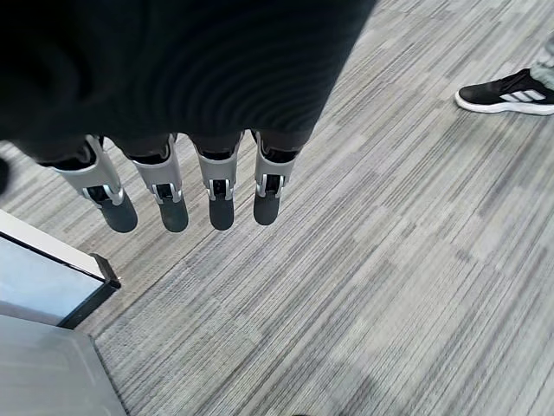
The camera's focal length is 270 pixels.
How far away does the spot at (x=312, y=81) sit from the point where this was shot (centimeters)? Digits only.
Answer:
5.9
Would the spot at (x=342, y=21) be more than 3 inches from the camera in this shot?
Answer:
No
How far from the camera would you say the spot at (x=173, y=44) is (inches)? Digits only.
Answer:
1.7
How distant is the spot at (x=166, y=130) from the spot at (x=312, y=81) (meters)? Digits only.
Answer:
0.034
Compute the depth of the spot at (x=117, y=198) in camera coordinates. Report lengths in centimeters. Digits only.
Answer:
12.9
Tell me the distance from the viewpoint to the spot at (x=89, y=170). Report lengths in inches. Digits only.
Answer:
3.9
